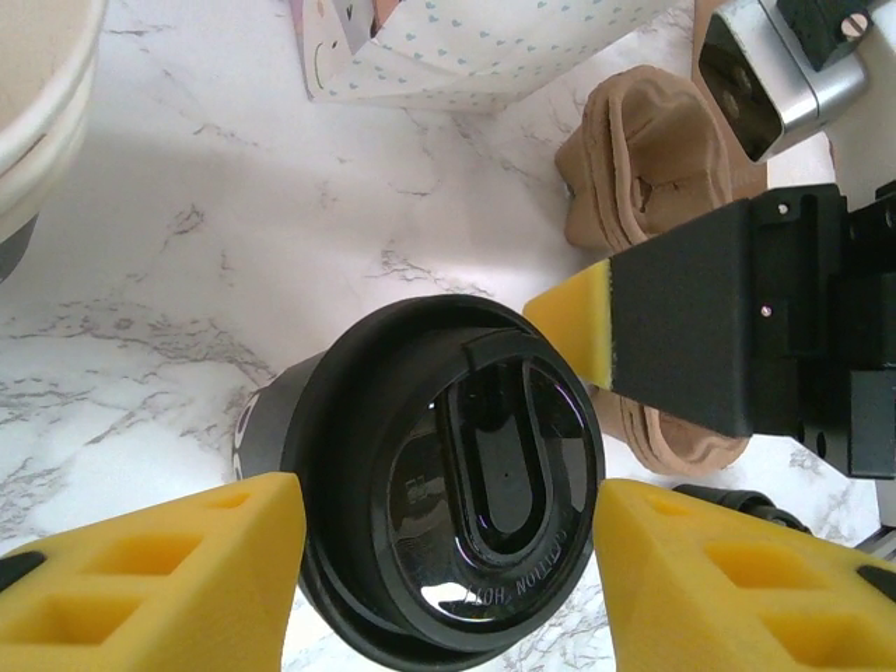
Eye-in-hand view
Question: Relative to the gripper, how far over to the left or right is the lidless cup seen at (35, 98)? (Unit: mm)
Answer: left 49 millimetres

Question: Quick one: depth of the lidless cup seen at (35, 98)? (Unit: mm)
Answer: 64 millimetres

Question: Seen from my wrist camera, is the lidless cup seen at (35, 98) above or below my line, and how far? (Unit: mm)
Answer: up 65 millimetres

